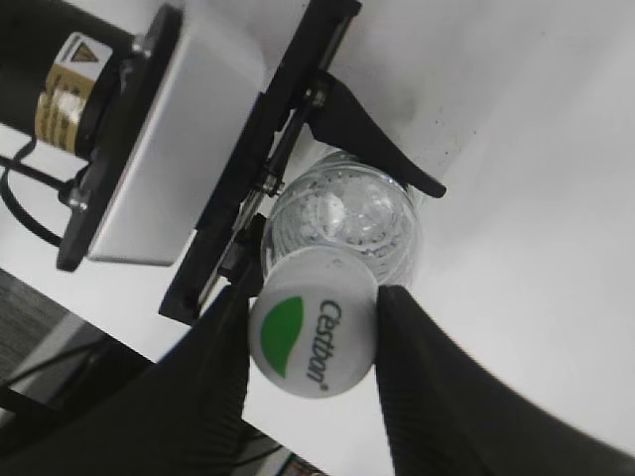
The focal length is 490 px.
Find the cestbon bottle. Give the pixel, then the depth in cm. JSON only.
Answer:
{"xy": [342, 223], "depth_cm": 17.5}

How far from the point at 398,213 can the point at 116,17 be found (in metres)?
0.201

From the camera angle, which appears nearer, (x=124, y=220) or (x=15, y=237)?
(x=124, y=220)

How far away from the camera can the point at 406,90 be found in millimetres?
257

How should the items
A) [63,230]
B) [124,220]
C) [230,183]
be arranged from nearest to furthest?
1. [124,220]
2. [230,183]
3. [63,230]

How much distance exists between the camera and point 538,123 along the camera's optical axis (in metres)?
0.250

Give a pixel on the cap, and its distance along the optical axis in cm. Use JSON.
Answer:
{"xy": [313, 336], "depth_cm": 11.0}

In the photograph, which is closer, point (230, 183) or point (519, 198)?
point (230, 183)

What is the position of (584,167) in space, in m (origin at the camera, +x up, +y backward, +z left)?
(0.027, -0.252, -0.136)

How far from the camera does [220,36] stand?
0.117 meters

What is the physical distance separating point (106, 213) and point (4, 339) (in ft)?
5.037

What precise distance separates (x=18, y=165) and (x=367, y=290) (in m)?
0.186

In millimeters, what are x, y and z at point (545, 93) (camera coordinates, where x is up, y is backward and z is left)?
(63, -245, -112)

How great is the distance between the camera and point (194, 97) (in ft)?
0.386

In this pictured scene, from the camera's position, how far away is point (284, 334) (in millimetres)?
111

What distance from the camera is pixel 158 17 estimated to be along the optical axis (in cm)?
12.2

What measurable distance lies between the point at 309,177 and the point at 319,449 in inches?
8.94

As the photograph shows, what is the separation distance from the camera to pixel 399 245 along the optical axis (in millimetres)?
179

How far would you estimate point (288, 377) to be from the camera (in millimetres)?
114
